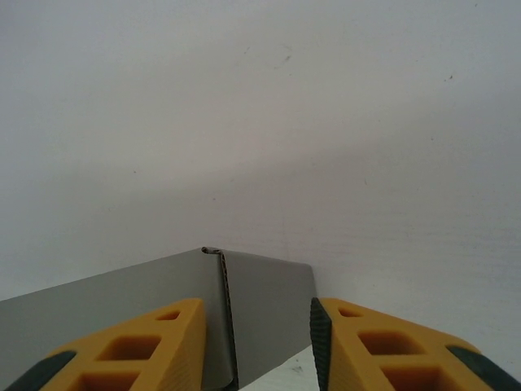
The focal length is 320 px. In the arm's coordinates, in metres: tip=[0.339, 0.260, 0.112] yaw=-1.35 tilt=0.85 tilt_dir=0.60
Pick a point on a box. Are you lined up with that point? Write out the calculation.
Box: at (256, 296)
Going straight down, the gripper lands at: (333, 307)
Gap right in the picture ≈ -0.014 m
Gap up in the picture ≈ 0.005 m
Picture right, in the arm's axes = (cos(yaw), sin(yaw)) = (cos(-1.35), sin(-1.35)) = (0.219, -0.976)
Picture up, in the arm's axes = (-sin(yaw), cos(yaw)) = (0.976, 0.219)
Move = gap right · picture right + gap up · picture up = -0.014 · (0.219, -0.976) + 0.005 · (0.976, 0.219) = (0.002, 0.015) m
Target = tip + move = (0.339, 0.260) + (0.002, 0.015) = (0.341, 0.275) m
Distance to move = √(0.002² + 0.015²) = 0.015 m
Lined up (within 0.02 m)? 0.015 < 0.02, so yes
